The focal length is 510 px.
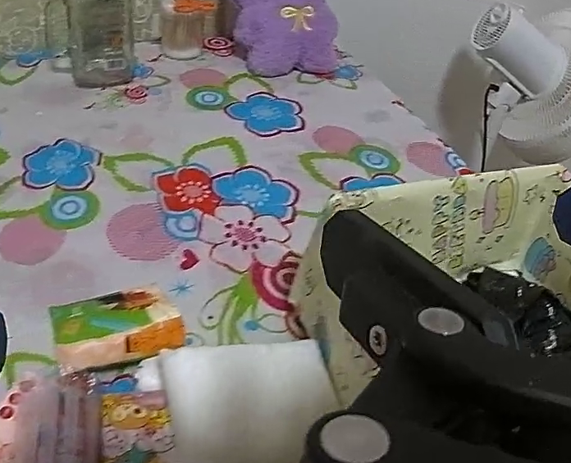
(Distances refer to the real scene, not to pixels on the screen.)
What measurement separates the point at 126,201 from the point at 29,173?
0.100 m

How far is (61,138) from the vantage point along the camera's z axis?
0.440 metres

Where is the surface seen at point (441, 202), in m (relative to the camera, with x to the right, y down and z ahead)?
(0.093, -0.015, 0.288)

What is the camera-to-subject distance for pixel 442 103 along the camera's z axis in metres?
0.939

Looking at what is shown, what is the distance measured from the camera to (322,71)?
0.610 m

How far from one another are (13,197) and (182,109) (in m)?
0.205

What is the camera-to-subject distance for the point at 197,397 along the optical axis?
0.752 ft

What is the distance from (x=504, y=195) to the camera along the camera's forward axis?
1.010 feet

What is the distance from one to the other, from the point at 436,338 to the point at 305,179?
0.375m

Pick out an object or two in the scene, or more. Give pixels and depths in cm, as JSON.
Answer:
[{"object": "white foam roll", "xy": [236, 402], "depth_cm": 23.3}]

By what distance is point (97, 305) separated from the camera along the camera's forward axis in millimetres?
275

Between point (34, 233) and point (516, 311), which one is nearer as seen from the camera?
point (516, 311)

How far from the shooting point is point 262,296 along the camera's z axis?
336 mm

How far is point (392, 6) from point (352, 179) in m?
0.459

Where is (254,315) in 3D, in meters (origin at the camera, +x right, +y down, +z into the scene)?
(-0.019, 0.054, 0.323)

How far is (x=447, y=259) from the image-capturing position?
0.322 m

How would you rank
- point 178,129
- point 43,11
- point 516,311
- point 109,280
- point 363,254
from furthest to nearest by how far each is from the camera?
point 43,11 > point 178,129 > point 109,280 > point 516,311 > point 363,254

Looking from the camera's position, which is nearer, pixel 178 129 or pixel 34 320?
pixel 34 320
